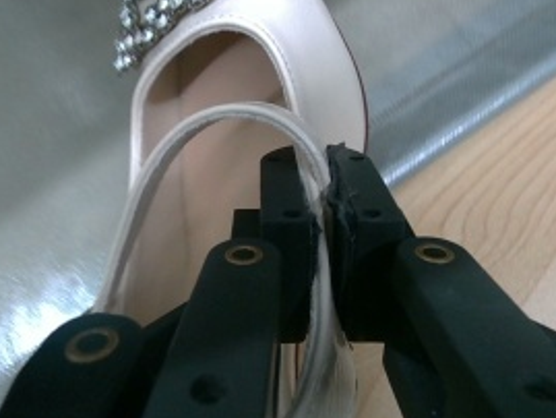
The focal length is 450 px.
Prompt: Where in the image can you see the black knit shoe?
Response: Black knit shoe not found

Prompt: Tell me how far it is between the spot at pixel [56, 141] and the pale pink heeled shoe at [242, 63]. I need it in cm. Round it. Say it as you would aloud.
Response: Nine centimetres

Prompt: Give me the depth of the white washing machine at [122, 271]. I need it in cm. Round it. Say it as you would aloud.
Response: Not in this picture

